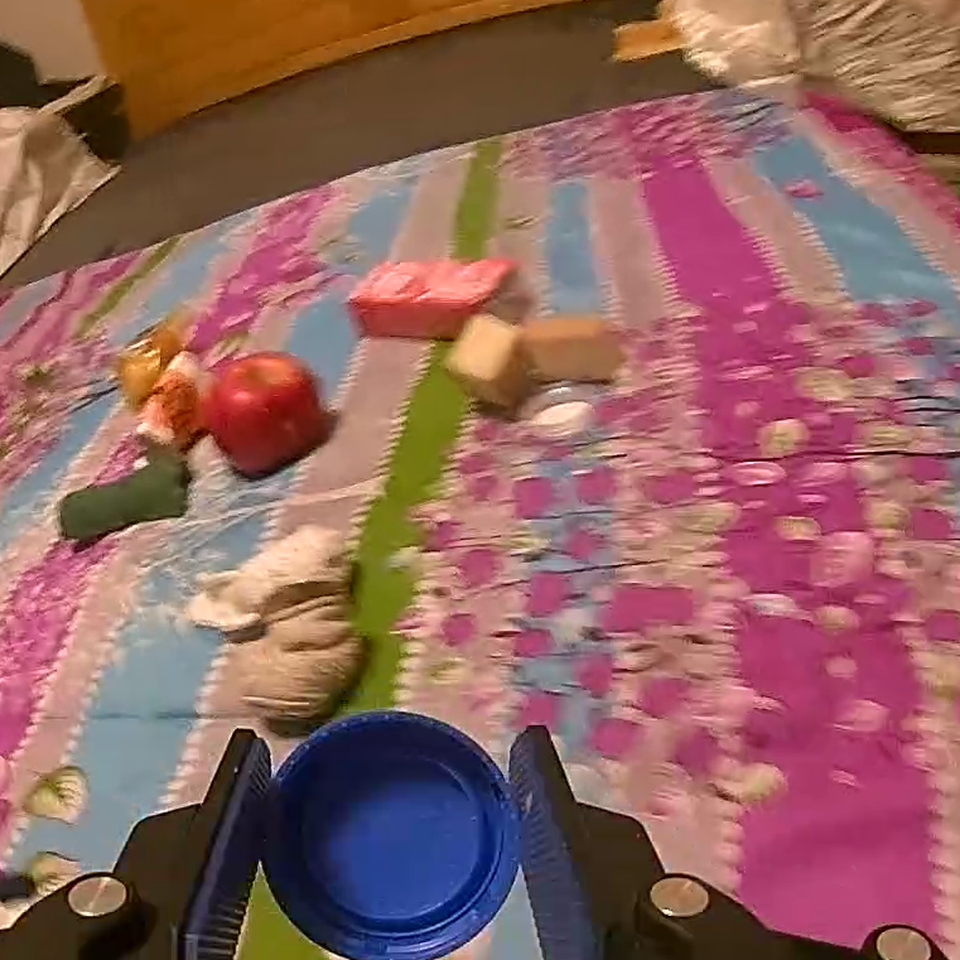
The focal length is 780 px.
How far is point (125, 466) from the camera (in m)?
0.57
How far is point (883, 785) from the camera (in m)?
0.22
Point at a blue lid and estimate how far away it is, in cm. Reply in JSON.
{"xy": [392, 821], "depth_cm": 11.2}
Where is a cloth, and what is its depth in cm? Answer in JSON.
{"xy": [877, 673], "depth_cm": 25.0}
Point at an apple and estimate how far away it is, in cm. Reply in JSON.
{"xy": [260, 411], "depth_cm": 47.9}
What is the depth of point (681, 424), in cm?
38.7
